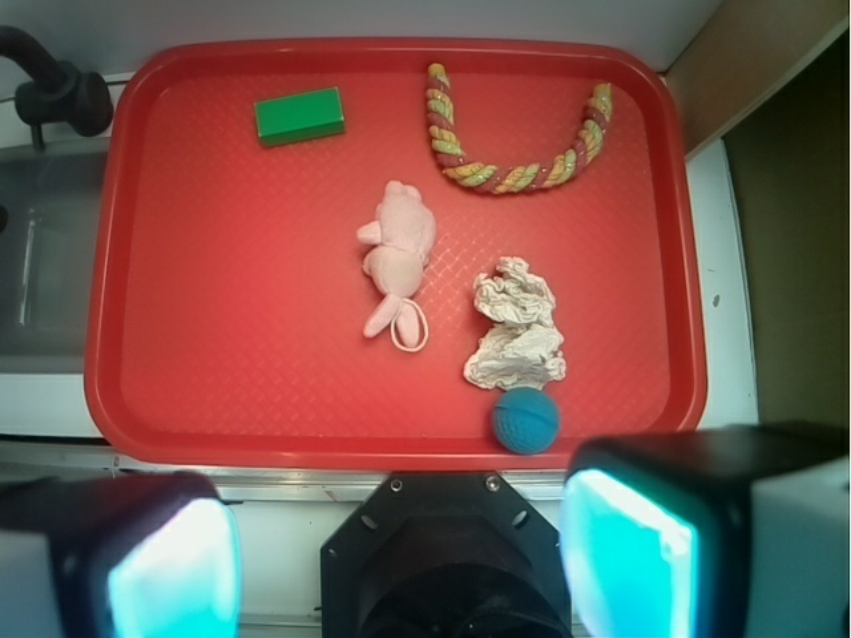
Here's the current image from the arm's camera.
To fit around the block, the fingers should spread 3.3 centimeters.
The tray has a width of 40.7 centimeters.
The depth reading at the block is 30.1 centimeters.
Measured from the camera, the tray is 29.1 centimeters away.
